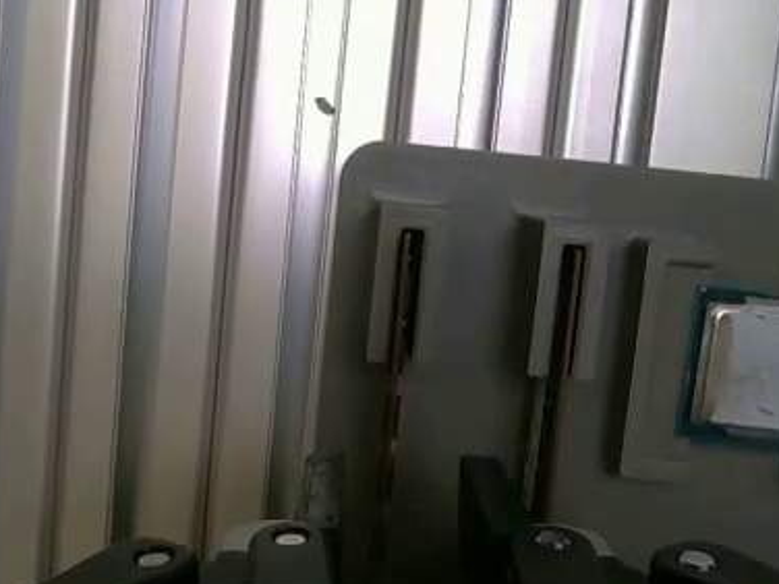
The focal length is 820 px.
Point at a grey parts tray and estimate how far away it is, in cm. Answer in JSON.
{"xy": [514, 299], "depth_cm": 20.0}
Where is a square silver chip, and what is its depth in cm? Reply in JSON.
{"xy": [767, 351], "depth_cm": 19.2}
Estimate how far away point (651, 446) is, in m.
0.198
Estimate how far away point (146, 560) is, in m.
0.110
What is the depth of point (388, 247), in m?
0.181
